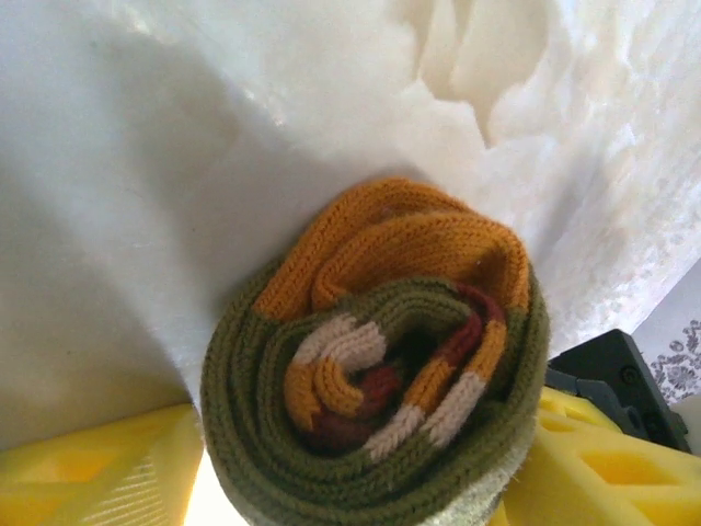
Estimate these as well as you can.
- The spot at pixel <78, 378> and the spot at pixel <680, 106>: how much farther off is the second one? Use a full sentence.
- Along the optical axis, the spot at pixel <680, 106> is offset behind the spot at pixel <78, 378> by 9.8 centimetres.
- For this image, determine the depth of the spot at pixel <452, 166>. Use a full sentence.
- In this image, the depth of the spot at pixel <452, 166> is roughly 9.7 centimetres.
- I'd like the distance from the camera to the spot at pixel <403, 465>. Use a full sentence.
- Seen from the camera, the spot at pixel <403, 465> lies at a depth of 6.0 centimetres.
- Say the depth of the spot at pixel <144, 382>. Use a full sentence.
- The z-distance from the camera to the spot at pixel <144, 382> is 7.7 centimetres.
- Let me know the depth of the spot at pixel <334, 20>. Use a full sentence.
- The spot at pixel <334, 20> lies at roughly 6.0 centimetres from the camera.
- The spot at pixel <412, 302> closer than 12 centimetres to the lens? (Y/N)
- Y
